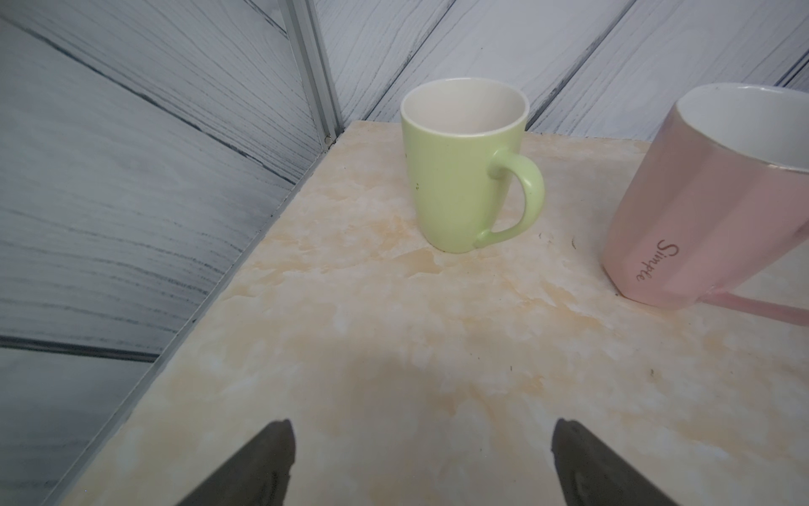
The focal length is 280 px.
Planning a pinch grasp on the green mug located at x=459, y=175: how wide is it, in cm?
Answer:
7.1 cm
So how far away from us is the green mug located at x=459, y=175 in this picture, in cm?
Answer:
17.1 cm
